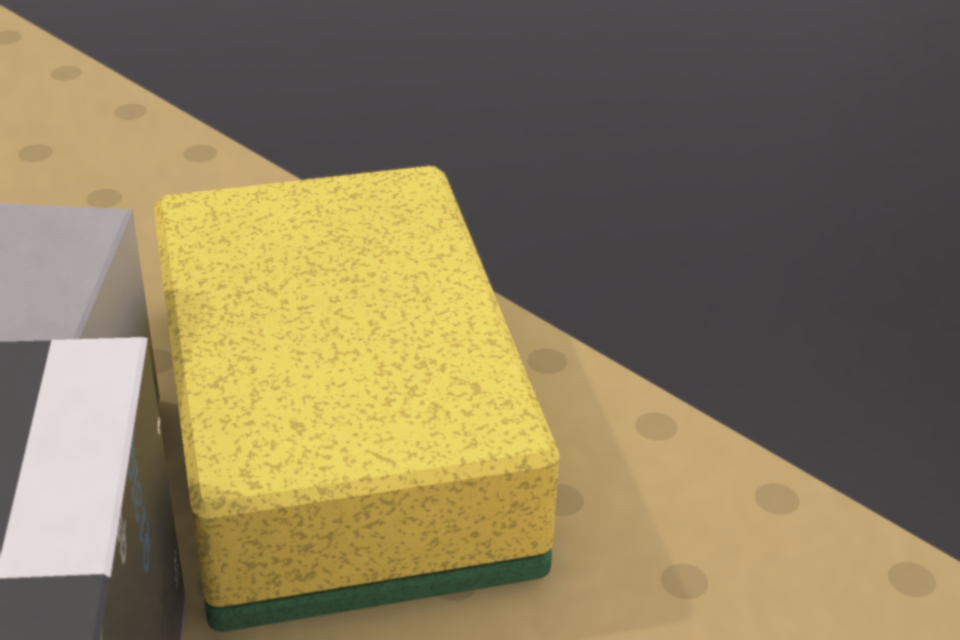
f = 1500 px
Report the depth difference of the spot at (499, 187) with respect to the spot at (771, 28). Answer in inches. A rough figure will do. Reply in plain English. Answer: My estimate is -16 inches.
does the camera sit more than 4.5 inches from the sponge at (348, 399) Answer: Yes.
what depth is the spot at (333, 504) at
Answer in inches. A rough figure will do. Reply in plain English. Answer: It's roughly 10 inches from the lens.
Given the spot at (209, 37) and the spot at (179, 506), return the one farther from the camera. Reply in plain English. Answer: The spot at (209, 37) is further.
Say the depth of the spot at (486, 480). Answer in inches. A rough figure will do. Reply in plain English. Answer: Its depth is about 11 inches.
